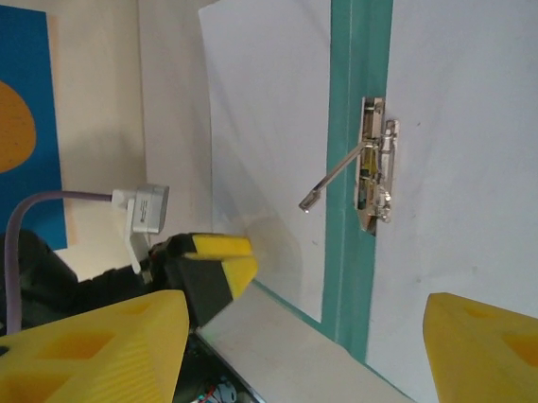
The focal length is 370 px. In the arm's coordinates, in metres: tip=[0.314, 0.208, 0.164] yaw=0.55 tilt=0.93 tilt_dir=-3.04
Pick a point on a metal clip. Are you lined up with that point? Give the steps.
Metal clip: pixel (374, 149)
Spot straight below the gripper: (530, 222)
Offset right in the image: about -0.101 m
Offset up in the image: about 0.033 m
Image right, in the arm's axes = (cos(yaw), sin(yaw)) = (cos(0.55), sin(0.55)) = (0.853, 0.523)
Image up, in the arm's axes = (-sin(yaw), cos(yaw)) = (-0.523, 0.853)
Move = offset right * image right + offset up * image up = -0.101 * (0.853, 0.523) + 0.033 * (-0.523, 0.853) = (-0.103, -0.025) m
Target = tip + move = (0.314, 0.208) + (-0.103, -0.025) = (0.211, 0.183) m
Length of the move = sqrt((-0.103)^2 + (-0.025)^2) = 0.106 m
Lined up (within 0.02 m)? 0.106 >= 0.02, so no
